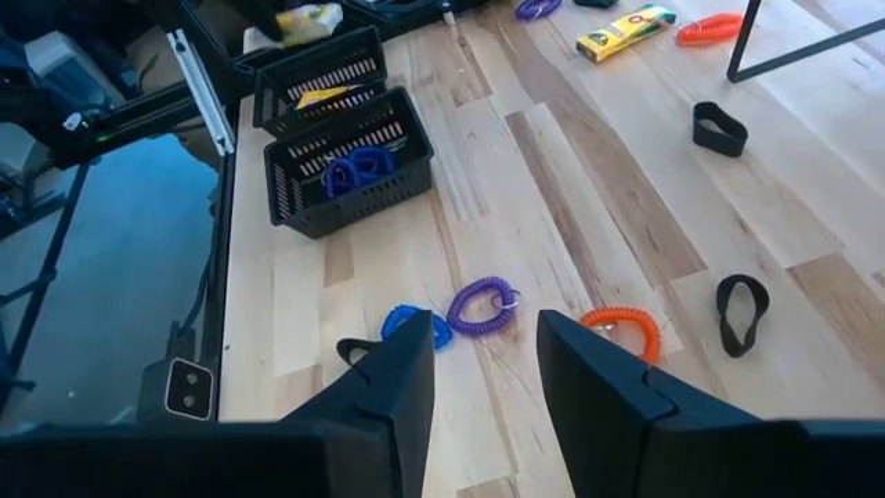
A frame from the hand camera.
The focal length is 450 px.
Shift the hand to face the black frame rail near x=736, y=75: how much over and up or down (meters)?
right by 0.254, up by 0.063

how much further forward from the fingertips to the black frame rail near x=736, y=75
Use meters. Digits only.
0.349

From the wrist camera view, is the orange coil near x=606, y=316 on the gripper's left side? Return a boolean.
False

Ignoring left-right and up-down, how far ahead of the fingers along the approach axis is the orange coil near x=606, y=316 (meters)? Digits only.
0.191

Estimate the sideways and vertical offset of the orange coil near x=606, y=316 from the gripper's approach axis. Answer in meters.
right by 0.101, down by 0.103

